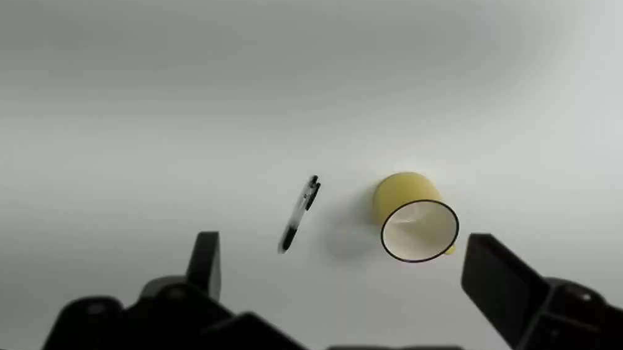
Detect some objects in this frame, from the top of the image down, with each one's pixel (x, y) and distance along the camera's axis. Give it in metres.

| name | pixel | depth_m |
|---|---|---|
| black and white pen | [311, 188] | 0.640 |
| yellow mug | [415, 222] | 0.635 |

